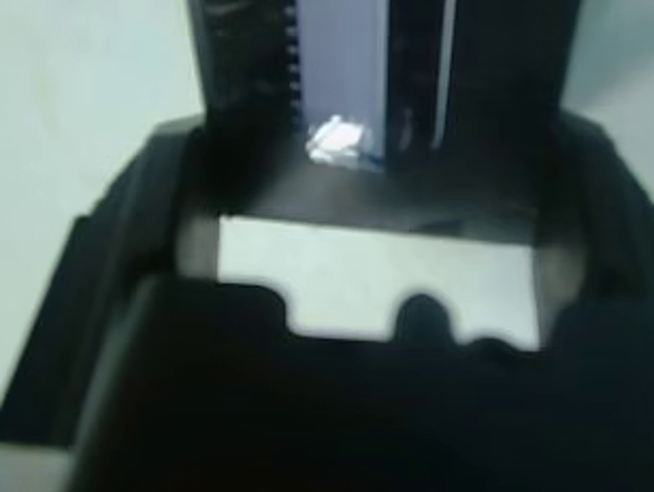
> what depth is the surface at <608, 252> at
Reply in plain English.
Along the camera's viewing axis, the surface at <608, 252> is 7.5 cm out.
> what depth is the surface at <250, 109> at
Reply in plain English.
Along the camera's viewing axis, the surface at <250, 109> is 9.8 cm out.
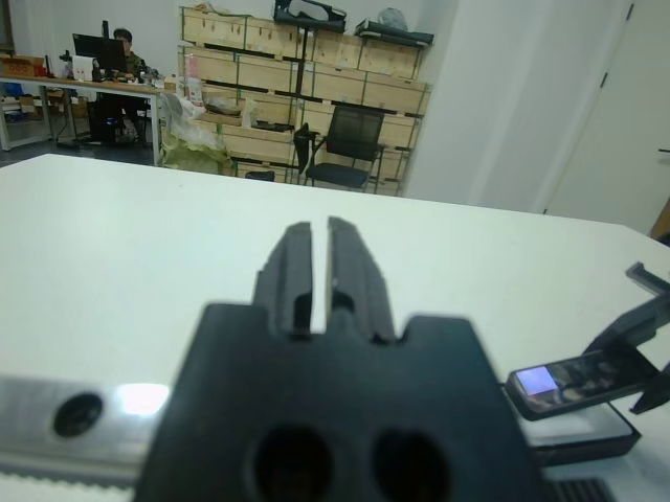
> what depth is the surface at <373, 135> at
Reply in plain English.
Along the camera's viewing axis, the surface at <373, 135> is 233.0 cm out.
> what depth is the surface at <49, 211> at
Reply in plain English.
Along the camera's viewing axis, the surface at <49, 211> is 41.5 cm out.
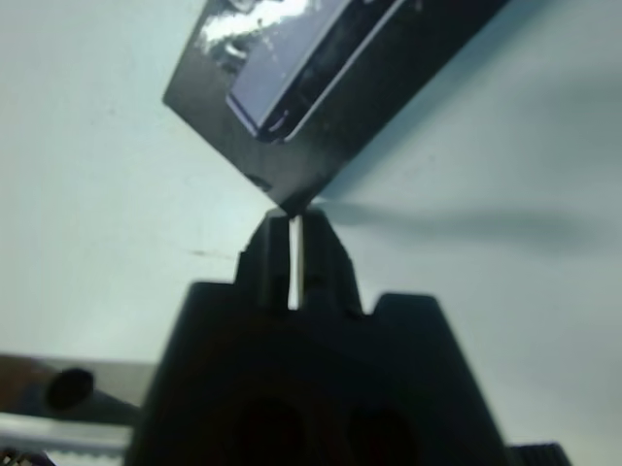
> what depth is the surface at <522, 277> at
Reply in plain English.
Along the camera's viewing axis, the surface at <522, 277> is 10.3 cm out.
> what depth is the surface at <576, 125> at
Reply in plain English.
Along the camera's viewing axis, the surface at <576, 125> is 7.8 cm out.
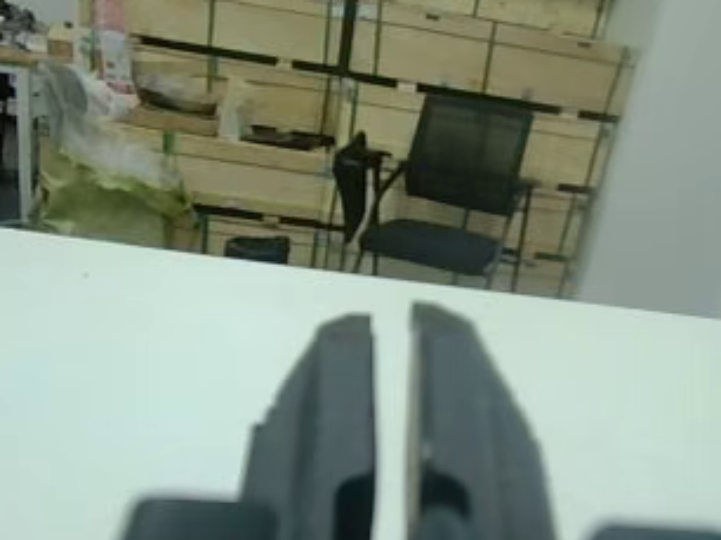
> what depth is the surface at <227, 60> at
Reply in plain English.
Along the camera's viewing axis, the surface at <227, 60> is 287.6 cm out.
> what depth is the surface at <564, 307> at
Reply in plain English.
Along the camera's viewing axis, the surface at <564, 307> is 72.5 cm out.
